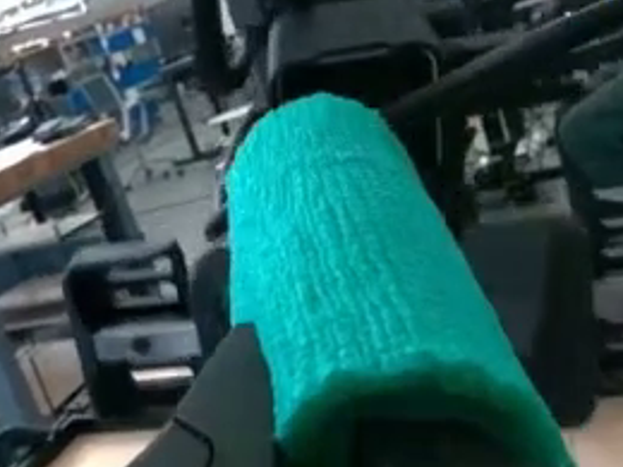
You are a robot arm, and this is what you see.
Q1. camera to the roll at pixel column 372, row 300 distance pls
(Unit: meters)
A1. Roughly 0.096 meters.

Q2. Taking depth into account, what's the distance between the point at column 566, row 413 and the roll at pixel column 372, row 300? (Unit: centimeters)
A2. Approximately 13.5 centimeters.

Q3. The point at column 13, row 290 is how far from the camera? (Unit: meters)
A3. 2.075 meters, roughly.

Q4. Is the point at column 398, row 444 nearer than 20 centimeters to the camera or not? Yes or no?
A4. yes

